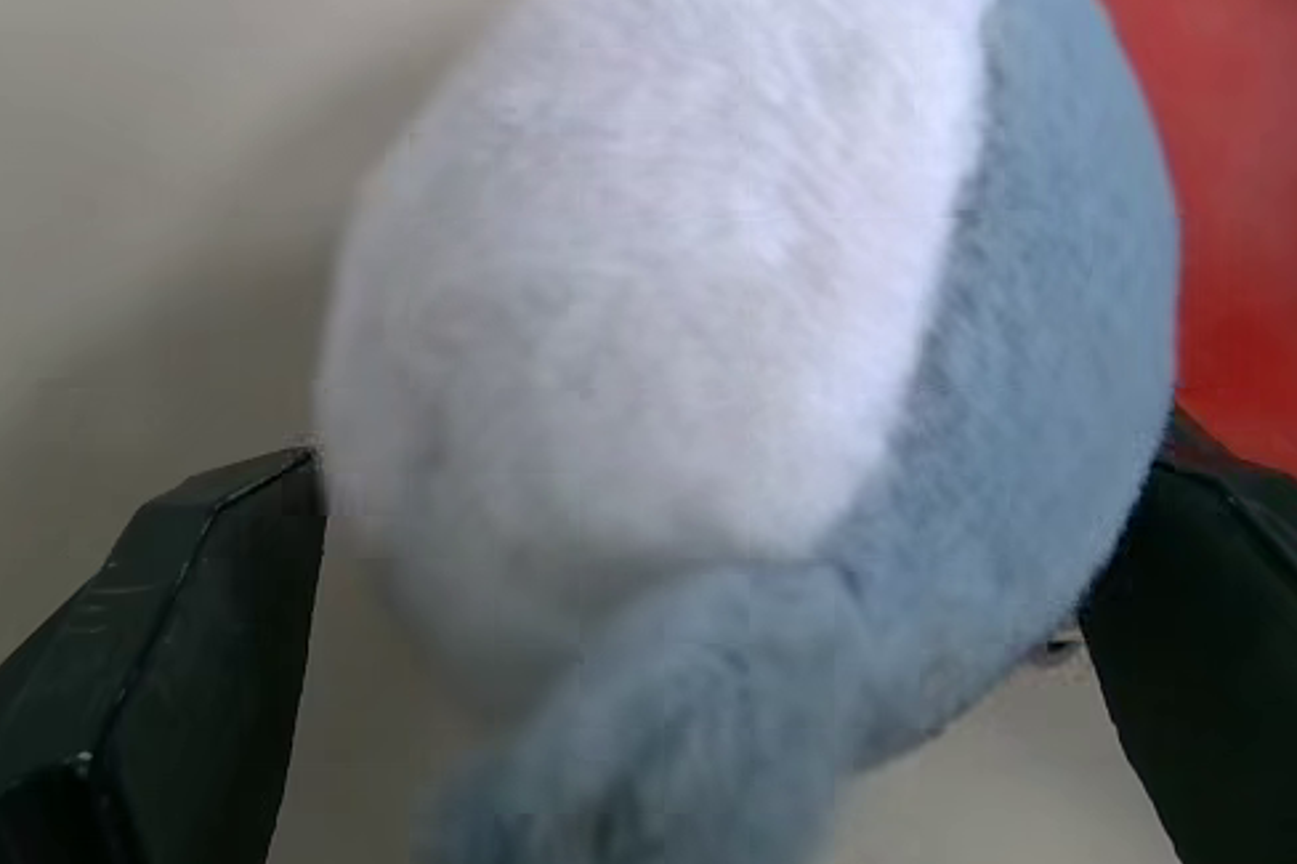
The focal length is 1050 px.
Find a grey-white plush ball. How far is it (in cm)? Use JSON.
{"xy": [753, 349], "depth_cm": 6.7}
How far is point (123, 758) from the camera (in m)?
0.06
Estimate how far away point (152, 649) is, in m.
0.07
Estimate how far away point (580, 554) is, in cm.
6.7
